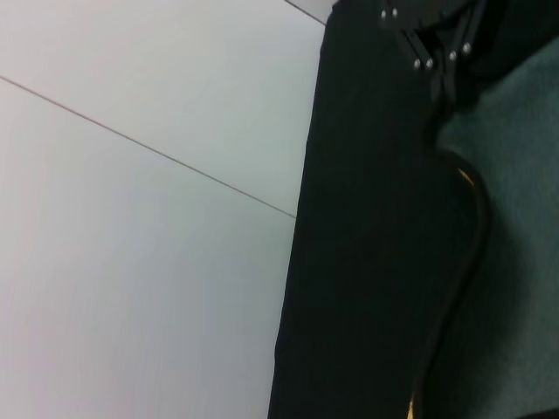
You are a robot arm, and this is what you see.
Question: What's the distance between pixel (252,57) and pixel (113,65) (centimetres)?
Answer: The estimated distance from pixel (113,65) to pixel (252,57) is 18.2 cm.

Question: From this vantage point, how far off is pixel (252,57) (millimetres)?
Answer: Measured from the camera, pixel (252,57) is 678 mm away.

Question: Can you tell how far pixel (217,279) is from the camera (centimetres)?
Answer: The distance between the lens and pixel (217,279) is 52.0 cm.

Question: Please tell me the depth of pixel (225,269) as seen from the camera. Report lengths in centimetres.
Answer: Along the camera's viewing axis, pixel (225,269) is 52.9 cm out.

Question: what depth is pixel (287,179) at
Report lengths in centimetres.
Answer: Pixel (287,179) appears at a camera distance of 61.4 cm.

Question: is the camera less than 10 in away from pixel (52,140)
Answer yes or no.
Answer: No.

